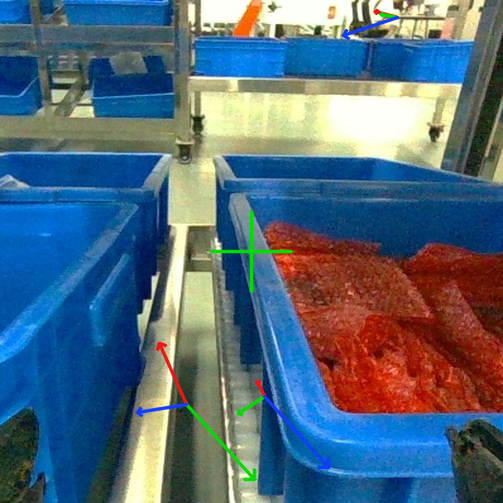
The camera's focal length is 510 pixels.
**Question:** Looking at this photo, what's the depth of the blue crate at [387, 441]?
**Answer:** 164 mm

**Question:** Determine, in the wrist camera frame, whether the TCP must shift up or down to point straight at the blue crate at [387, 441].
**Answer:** down

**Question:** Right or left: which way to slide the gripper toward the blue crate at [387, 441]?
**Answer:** right

